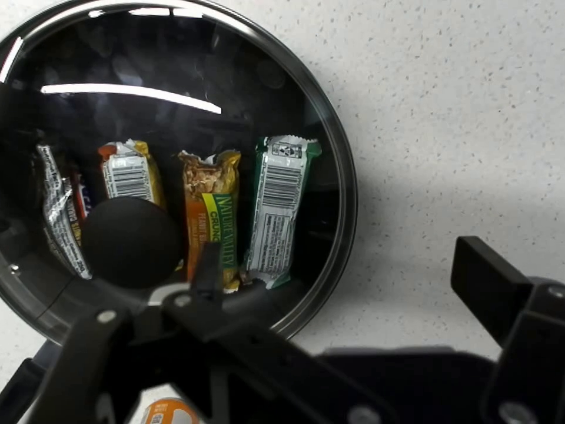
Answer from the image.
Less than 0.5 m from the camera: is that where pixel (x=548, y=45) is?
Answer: yes
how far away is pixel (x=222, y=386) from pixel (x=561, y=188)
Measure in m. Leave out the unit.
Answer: 0.361
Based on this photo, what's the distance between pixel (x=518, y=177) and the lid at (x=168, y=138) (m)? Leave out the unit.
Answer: 0.281
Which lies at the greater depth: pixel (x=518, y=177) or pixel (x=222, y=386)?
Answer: pixel (x=518, y=177)
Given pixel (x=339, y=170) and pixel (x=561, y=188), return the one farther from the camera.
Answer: pixel (x=561, y=188)
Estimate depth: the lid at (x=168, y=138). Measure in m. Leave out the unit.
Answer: 0.335
